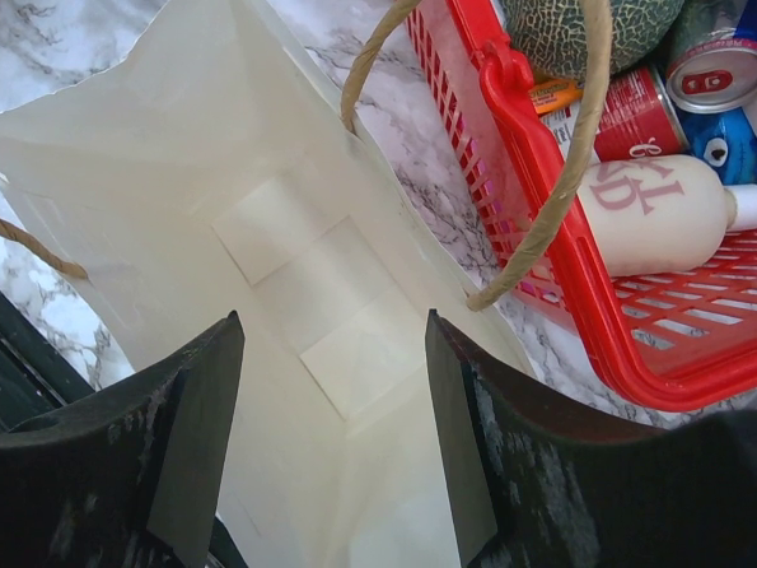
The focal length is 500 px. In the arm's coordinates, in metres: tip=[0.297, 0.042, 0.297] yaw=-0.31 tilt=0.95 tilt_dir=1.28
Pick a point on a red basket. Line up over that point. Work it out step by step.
Red basket: pixel (671, 338)
Going straight down, the gripper lands at: (357, 313)
Gap right in the picture ≈ 0.150 m
Gap up in the picture ≈ -0.009 m
Picture right, in the arm's axes = (cos(yaw), sin(yaw)) = (cos(-0.31), sin(-0.31)) = (0.952, -0.305)
Picture up, in the arm's axes = (-sin(yaw), cos(yaw)) = (0.305, 0.952)
Move = gap right × picture right + gap up × picture up = 0.150 × (0.952, -0.305) + (-0.009) × (0.305, 0.952) = (0.140, -0.054) m
New position = tip + move = (0.297, 0.042) + (0.140, -0.054) = (0.437, -0.012) m
Distance to move = √(0.140² + (-0.054)²) = 0.150 m
Lined up before moving (within 0.02 m)? 0.150 ≥ 0.02, so no
